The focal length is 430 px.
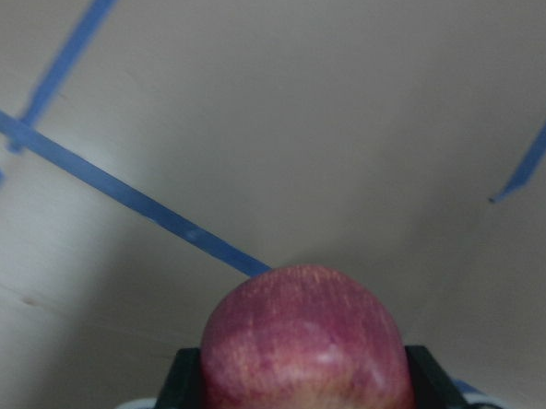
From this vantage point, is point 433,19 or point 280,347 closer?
point 280,347

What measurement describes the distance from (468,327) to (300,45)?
0.182m

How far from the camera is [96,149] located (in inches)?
8.73

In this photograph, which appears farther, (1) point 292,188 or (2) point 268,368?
(1) point 292,188

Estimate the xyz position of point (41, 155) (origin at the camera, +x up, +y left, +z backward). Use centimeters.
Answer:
(2.5, 12.0, -21.9)

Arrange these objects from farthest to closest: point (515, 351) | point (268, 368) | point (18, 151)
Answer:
point (515, 351)
point (18, 151)
point (268, 368)

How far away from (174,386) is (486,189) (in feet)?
0.651

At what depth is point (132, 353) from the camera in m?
0.225

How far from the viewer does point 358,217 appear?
0.769ft

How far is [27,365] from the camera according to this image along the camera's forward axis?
220 mm

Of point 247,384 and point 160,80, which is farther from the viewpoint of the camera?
point 160,80

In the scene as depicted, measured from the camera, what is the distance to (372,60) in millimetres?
234

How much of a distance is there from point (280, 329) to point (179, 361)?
0.134 ft

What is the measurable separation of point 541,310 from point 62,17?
1.005 feet

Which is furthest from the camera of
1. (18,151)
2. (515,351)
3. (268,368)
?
(515,351)

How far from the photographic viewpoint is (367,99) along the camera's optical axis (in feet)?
0.767

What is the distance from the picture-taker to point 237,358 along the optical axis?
123mm

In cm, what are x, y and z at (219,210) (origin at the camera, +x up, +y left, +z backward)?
(-0.3, 2.8, -22.8)

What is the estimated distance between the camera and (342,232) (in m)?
0.234

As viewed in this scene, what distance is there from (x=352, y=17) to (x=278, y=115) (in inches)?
2.61

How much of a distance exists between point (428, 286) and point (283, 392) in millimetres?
149

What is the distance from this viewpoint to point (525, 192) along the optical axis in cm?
24.3

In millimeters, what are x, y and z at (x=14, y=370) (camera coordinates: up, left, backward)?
(-87, 135, -220)
